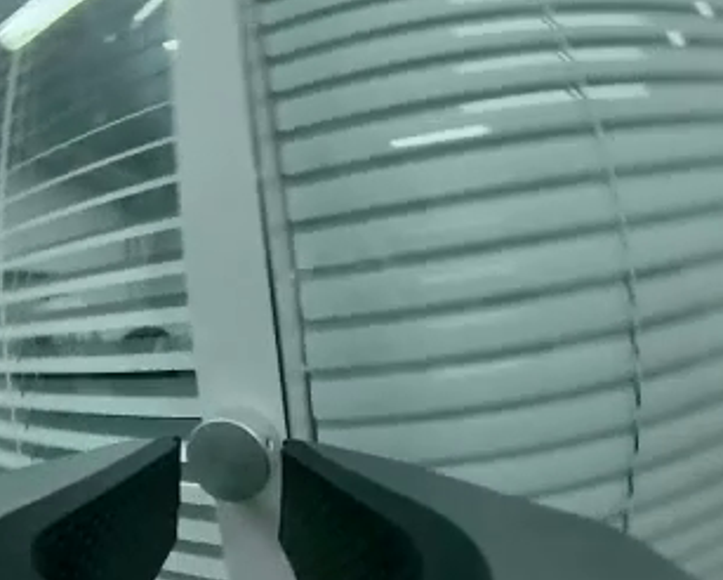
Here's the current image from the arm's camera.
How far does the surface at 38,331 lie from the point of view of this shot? 0.157 m, roughly.
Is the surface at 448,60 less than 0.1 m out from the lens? No.
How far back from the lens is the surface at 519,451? 0.155 m.
